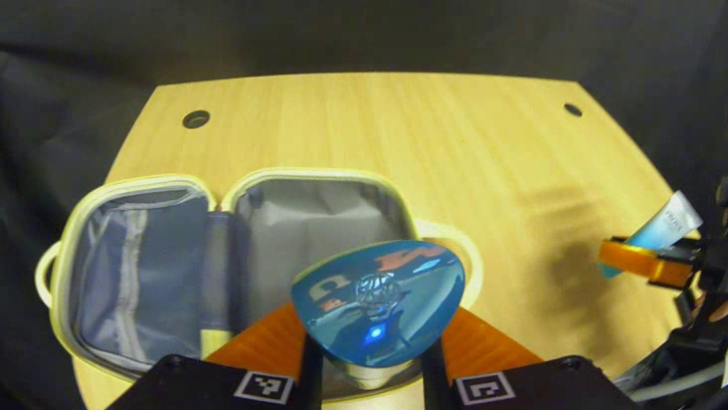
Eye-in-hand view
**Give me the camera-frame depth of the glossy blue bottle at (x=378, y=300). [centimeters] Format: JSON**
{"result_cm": 9.6}

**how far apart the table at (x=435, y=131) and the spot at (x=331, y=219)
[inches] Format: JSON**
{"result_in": 11.0}

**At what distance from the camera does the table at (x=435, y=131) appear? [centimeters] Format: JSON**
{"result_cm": 55.2}

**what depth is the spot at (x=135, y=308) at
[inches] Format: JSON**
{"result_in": 10.7}

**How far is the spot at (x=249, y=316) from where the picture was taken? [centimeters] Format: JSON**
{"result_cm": 31.4}

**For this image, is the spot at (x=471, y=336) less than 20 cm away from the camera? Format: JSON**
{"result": true}

